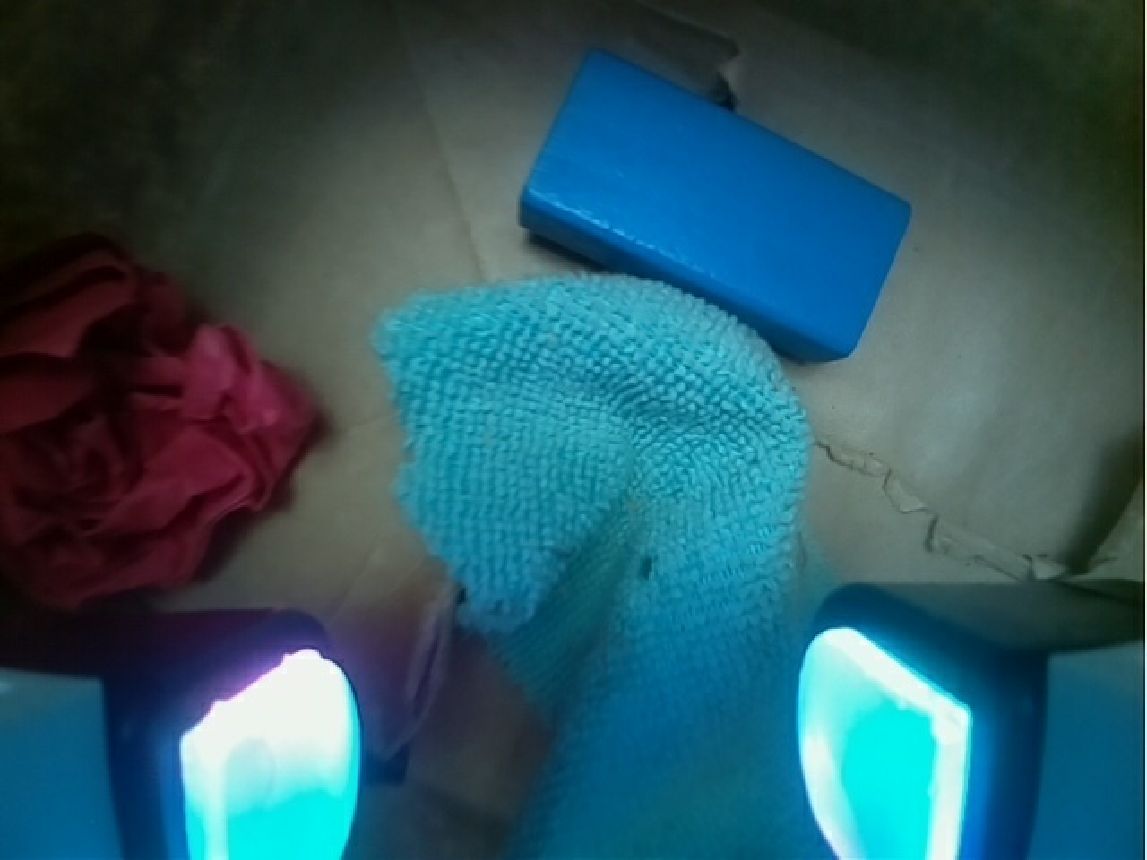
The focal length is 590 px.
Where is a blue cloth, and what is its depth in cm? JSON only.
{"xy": [608, 486], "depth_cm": 10.0}
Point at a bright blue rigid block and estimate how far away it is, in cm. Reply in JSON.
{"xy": [717, 199], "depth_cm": 9.7}
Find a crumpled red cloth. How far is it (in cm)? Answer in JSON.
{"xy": [135, 432], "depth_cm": 9.4}
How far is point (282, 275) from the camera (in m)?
0.117
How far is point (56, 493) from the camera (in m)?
0.085
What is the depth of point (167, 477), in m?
0.097
